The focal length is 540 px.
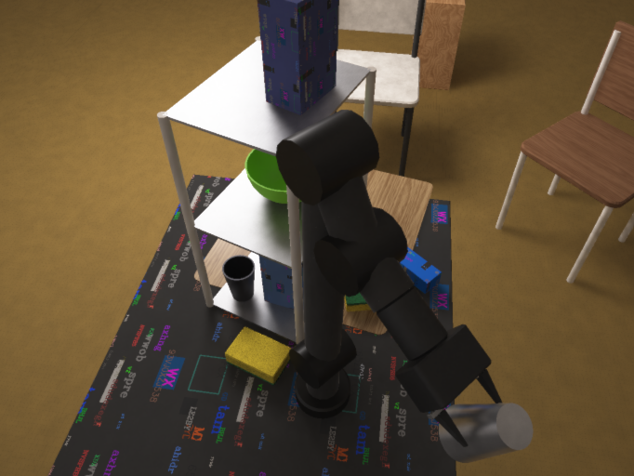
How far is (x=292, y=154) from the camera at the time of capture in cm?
56.9

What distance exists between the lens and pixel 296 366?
92.3cm

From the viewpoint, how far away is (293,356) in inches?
35.71

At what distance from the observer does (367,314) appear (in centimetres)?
113.6

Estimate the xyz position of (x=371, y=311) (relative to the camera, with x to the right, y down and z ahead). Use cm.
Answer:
(11.5, 15.7, 114.1)

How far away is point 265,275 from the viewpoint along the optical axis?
3.564ft

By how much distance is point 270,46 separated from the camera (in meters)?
0.75

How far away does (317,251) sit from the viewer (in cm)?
65.4

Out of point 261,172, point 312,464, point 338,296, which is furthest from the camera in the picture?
point 261,172

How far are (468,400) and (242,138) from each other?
143.6 cm

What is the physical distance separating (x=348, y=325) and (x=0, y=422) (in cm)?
137.7

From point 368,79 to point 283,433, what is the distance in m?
0.64

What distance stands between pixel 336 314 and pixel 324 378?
152mm

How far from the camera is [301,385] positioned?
993 millimetres

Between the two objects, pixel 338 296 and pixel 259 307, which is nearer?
pixel 338 296

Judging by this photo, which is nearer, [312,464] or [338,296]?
[338,296]

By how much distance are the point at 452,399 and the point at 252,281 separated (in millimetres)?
602

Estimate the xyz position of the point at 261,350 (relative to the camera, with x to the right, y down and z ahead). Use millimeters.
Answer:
(-107, 216, 1047)

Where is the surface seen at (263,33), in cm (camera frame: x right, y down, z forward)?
(-7.4, -28.3, 74.4)

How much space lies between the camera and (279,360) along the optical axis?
1032 millimetres

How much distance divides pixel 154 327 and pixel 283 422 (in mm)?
342

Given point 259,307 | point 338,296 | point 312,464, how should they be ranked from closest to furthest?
point 338,296 → point 312,464 → point 259,307
